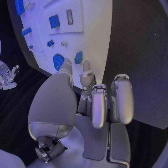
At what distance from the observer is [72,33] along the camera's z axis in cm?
12.5

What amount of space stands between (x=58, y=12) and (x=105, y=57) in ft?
0.434

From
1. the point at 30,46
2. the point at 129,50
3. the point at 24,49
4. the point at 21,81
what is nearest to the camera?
the point at 129,50

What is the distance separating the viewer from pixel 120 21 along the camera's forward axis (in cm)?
7.5

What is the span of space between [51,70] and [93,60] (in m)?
0.244

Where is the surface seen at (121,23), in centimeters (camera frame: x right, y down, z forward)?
(6.6, -7.9, 7.6)

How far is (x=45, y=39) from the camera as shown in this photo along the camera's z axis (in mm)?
170

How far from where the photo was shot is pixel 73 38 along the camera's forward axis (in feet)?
0.430

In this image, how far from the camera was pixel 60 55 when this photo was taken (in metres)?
0.182

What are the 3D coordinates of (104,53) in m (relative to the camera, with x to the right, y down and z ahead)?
(0.045, -0.051, 0.124)

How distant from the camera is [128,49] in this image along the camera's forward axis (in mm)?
97

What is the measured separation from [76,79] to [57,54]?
0.097 meters

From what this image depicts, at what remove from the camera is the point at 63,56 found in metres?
0.186

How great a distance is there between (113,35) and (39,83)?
2.822ft

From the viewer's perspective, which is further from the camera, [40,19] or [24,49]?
[24,49]

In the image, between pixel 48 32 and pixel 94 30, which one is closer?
pixel 94 30

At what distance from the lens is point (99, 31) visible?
0.100 meters

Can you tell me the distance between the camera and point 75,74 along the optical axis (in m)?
0.213

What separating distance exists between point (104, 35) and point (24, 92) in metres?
0.964

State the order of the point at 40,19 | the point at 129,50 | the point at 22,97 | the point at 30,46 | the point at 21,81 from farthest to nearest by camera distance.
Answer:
1. the point at 21,81
2. the point at 22,97
3. the point at 30,46
4. the point at 40,19
5. the point at 129,50

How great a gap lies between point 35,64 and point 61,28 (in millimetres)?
411

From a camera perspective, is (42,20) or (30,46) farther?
(30,46)

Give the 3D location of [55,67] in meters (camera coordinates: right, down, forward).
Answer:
(-0.104, -0.049, 0.208)
